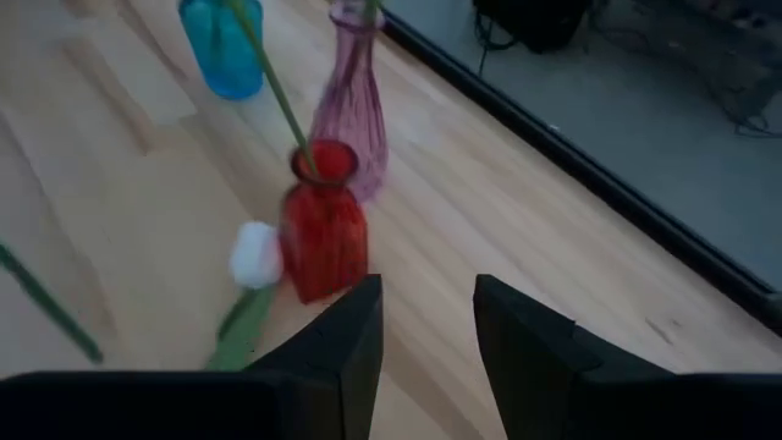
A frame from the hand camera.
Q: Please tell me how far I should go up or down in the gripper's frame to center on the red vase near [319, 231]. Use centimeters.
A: down 3 cm
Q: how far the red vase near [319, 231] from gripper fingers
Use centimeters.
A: 14 cm
